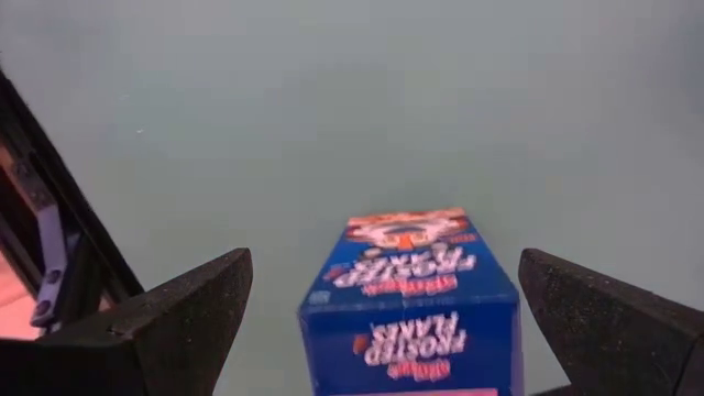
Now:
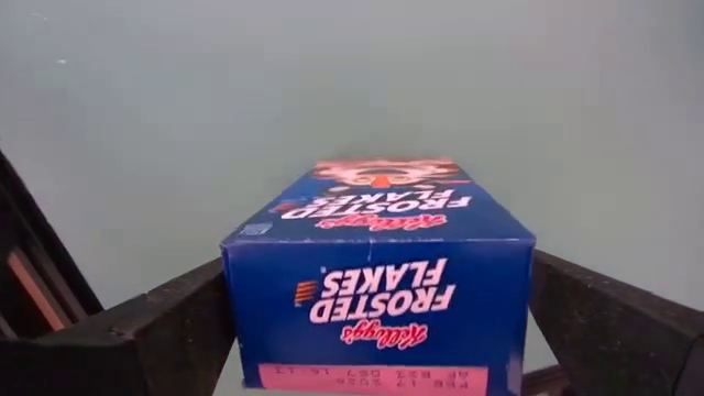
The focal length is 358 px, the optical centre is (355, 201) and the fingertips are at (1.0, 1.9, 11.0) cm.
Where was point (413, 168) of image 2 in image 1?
[429, 224]
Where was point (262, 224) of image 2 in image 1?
[322, 292]
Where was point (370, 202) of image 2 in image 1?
[399, 267]
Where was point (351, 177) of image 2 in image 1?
[380, 238]
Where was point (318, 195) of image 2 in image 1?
[357, 259]
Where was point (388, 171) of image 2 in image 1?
[409, 228]
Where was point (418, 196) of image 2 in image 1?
[435, 257]
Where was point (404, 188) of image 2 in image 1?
[423, 249]
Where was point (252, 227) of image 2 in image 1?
[316, 295]
